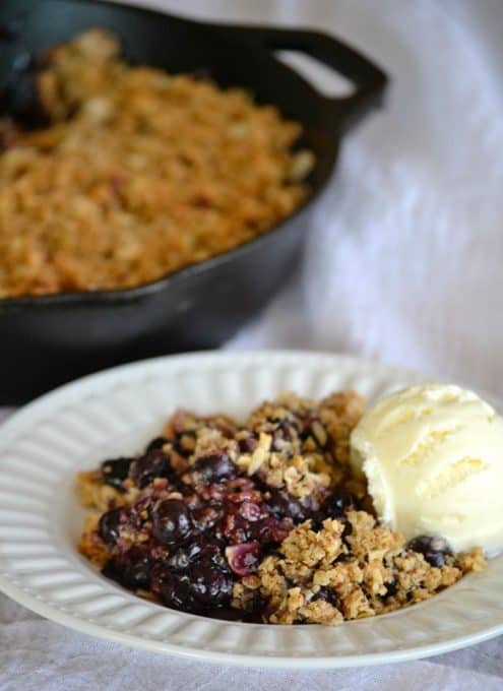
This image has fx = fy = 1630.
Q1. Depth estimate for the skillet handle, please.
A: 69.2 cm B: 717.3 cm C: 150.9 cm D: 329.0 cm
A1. A: 69.2 cm

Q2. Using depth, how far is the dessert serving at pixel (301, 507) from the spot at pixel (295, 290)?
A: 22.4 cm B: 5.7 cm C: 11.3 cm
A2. A: 22.4 cm

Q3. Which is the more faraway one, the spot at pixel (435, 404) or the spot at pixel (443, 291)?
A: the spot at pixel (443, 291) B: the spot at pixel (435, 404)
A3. A: the spot at pixel (443, 291)

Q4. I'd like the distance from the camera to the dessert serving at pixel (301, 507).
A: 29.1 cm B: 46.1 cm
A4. B: 46.1 cm

